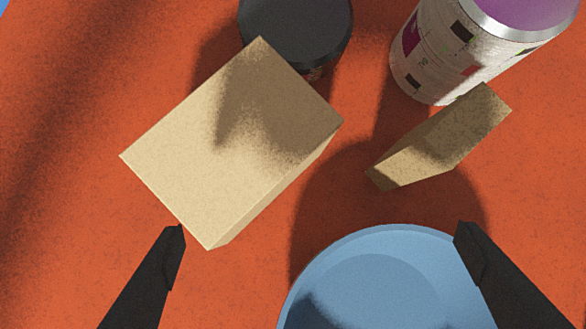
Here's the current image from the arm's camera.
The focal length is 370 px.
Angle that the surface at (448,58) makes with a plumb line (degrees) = 0
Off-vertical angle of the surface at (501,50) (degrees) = 0
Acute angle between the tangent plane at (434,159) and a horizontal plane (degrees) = 90
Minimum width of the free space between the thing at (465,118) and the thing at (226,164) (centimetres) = 4
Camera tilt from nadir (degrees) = 11
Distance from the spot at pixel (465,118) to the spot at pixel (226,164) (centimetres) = 12
